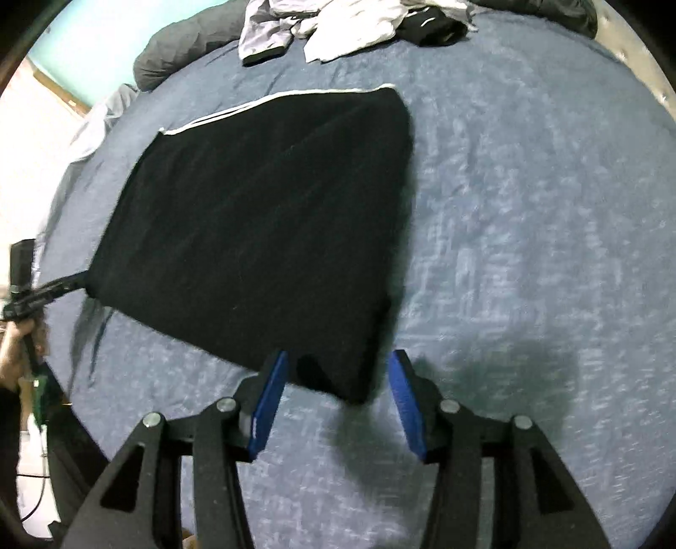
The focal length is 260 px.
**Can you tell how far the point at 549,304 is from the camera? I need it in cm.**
~12.1 centimeters

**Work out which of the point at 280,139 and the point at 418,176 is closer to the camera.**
The point at 418,176

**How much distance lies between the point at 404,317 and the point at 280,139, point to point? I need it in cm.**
~20.8 centimeters

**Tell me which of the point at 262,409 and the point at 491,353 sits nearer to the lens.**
The point at 262,409

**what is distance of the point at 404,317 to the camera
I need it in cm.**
~14.9 centimeters

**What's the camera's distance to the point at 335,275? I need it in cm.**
~16.1 centimeters

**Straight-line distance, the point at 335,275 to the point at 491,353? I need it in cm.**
~10.6 centimeters

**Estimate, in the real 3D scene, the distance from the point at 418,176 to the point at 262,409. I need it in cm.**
~18.3 centimeters

